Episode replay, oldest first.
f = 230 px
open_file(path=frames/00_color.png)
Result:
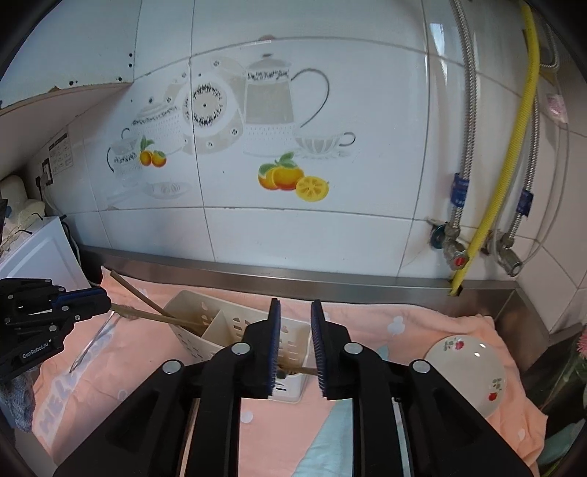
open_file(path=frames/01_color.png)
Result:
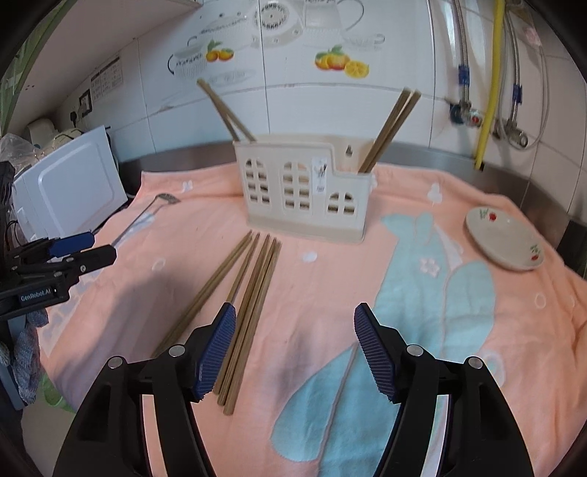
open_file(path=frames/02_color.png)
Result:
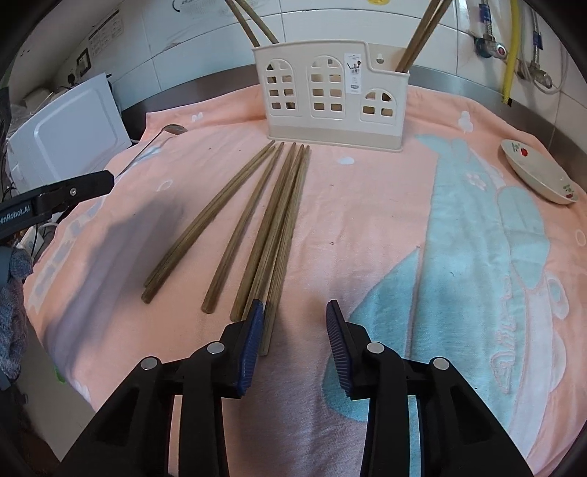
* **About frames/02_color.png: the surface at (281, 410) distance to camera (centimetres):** 9
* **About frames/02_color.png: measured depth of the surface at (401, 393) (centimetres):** 5
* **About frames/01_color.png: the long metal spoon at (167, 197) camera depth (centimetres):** 43
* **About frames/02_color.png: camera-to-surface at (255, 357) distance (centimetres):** 9
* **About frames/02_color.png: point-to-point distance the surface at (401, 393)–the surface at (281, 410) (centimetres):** 7
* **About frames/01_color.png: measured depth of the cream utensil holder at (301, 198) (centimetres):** 30
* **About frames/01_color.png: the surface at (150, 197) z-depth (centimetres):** 50
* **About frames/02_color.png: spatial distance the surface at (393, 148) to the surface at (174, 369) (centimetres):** 30
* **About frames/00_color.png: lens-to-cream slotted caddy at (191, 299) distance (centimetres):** 30
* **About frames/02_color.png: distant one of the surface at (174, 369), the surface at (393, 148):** surface at (393, 148)
